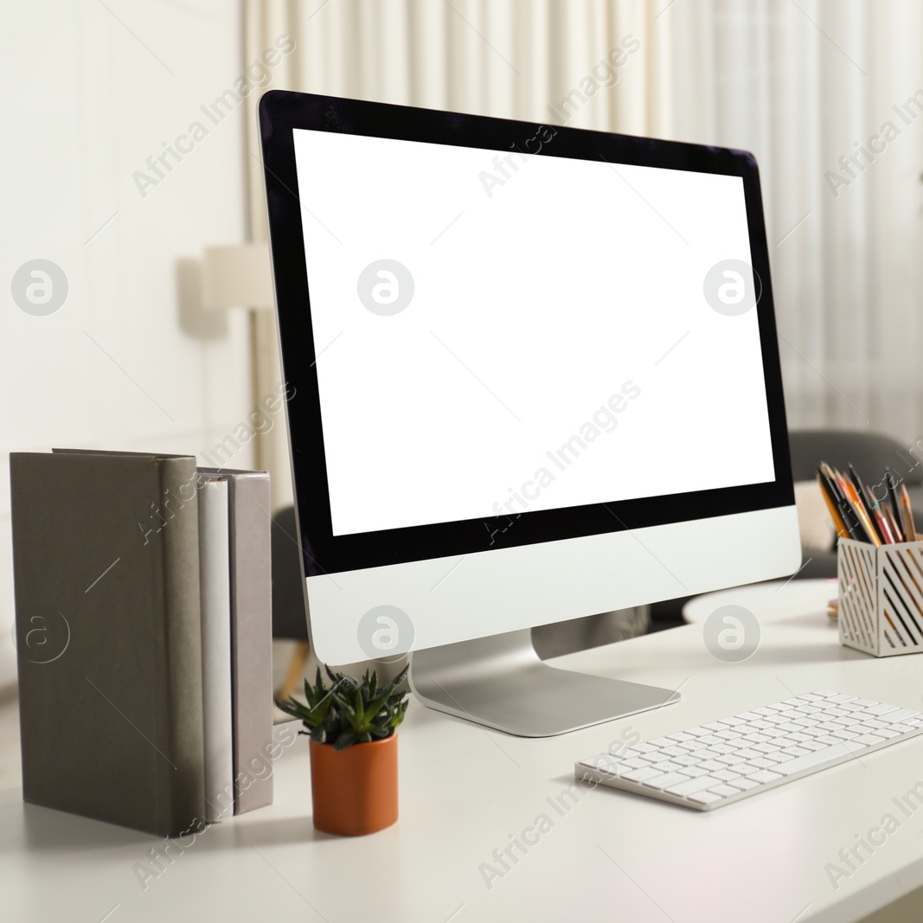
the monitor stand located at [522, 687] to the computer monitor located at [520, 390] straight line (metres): 0.23
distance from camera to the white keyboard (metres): 1.16
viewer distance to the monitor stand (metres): 1.35
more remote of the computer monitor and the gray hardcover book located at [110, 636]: computer monitor
